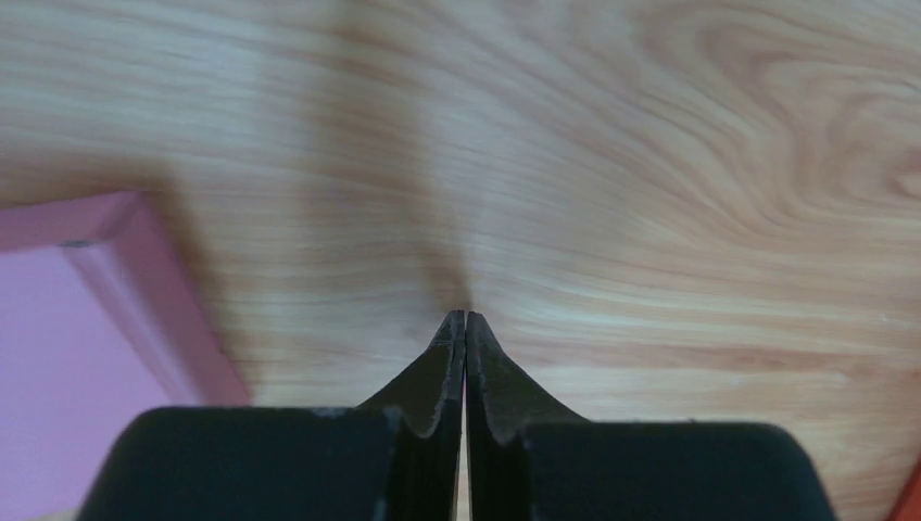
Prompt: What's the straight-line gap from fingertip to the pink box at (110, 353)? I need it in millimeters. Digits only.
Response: 91

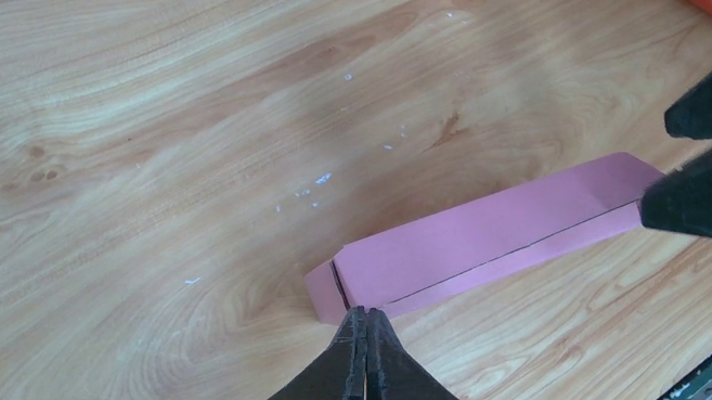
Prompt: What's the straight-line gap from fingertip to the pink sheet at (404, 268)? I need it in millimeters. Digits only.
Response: 21

